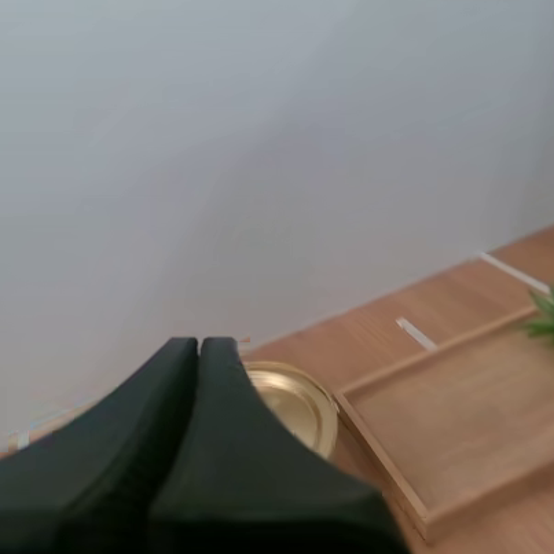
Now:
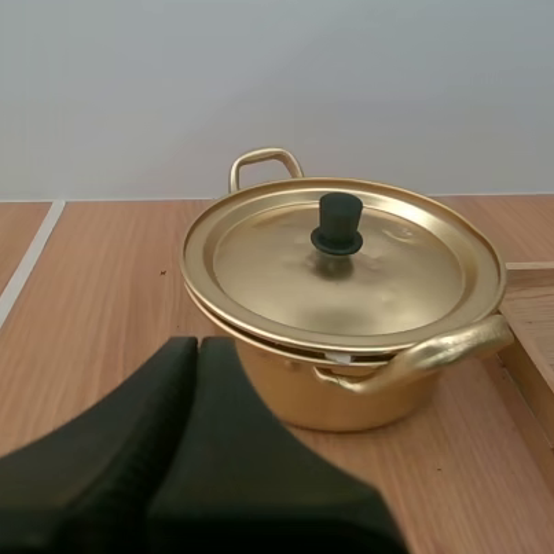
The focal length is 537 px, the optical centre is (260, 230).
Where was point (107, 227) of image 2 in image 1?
hidden
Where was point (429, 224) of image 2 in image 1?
[290, 386]
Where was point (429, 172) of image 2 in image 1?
[295, 313]
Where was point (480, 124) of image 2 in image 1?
[316, 270]
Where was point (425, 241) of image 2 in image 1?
[288, 402]
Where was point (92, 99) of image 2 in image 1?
[29, 357]
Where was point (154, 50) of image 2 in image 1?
[65, 309]
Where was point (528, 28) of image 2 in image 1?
[320, 202]
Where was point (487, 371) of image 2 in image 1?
[359, 470]
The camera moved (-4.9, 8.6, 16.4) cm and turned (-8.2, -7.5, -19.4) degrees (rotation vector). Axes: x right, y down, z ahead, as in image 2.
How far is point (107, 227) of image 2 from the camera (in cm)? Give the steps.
Same point in image 1: hidden, so can't triangulate
Depth by eye ≈ 45.0 cm
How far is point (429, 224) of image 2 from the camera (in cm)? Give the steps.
Same point in image 1: (290, 386)
Lens distortion: small
With the camera's turn undone = (290, 386) rotated by (8.2, 7.5, 19.4) degrees = (318, 321)
Parallax in x = 318 - 429 = -111 px
Pixels from centre = 318 - 260 = 58 px
Depth = (focal length · move right - pixels from centre · move ahead) / parallax = (537 · (-4.9) - 58 · 16.4) / (-111) = (-2631.3 - 951.2) / (-111) = -3582.5 / (-111) = 32.3 cm
